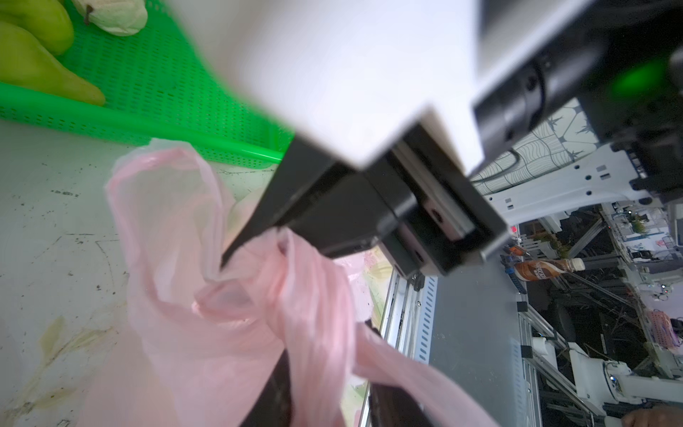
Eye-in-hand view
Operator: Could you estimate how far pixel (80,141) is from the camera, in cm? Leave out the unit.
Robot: 26.4
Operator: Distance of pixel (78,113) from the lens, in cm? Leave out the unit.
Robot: 19.5
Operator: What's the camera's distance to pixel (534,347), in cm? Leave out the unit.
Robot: 71.3
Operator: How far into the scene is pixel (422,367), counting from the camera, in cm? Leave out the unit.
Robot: 7.3
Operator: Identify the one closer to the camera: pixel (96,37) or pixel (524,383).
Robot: pixel (96,37)
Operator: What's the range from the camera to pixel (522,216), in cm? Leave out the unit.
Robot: 35.7
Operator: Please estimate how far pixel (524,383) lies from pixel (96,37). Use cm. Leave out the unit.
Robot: 107.7
